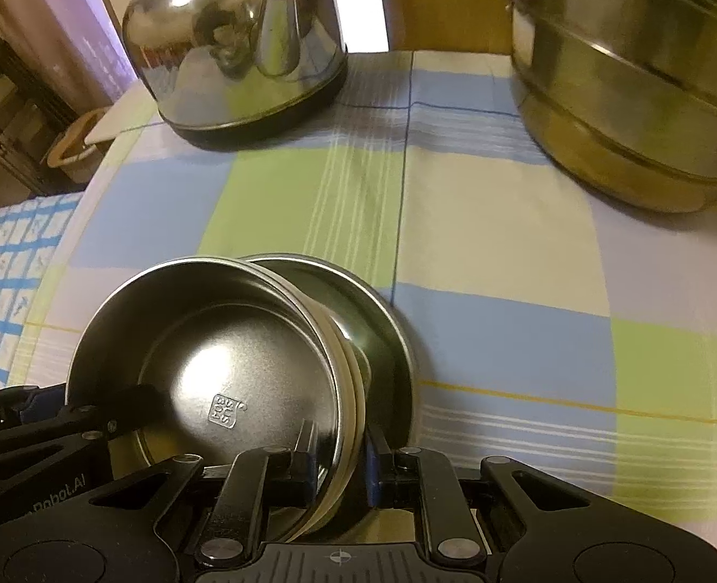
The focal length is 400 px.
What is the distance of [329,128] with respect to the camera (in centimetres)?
39.2

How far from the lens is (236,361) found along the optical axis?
0.516ft

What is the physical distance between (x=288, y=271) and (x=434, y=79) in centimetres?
29.7

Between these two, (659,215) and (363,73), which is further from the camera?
(363,73)

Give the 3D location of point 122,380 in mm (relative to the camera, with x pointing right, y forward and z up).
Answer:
(-99, 146, -35)

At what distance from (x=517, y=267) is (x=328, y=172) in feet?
0.610

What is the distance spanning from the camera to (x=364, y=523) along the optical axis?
0.617ft

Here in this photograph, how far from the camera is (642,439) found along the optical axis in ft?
0.701

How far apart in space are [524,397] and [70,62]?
2079 millimetres

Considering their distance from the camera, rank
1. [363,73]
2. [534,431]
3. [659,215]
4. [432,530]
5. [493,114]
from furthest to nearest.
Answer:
1. [363,73]
2. [493,114]
3. [659,215]
4. [534,431]
5. [432,530]

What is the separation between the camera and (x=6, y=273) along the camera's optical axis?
78.5 cm

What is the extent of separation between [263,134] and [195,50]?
0.116 m

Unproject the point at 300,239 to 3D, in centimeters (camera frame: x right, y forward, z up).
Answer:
(-4.7, 32.9, 4.3)

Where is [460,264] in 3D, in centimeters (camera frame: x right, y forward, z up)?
(7.6, 29.7, 2.1)

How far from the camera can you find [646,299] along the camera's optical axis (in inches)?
10.23

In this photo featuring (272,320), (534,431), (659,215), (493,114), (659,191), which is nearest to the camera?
(272,320)

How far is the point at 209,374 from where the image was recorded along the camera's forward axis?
15.8 cm

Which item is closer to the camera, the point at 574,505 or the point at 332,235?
the point at 574,505

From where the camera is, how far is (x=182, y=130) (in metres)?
0.387

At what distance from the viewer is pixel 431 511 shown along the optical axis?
2.59 inches

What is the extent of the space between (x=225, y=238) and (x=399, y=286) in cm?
16.0

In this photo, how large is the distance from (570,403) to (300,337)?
0.627 feet

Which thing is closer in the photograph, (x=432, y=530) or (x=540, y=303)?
(x=432, y=530)
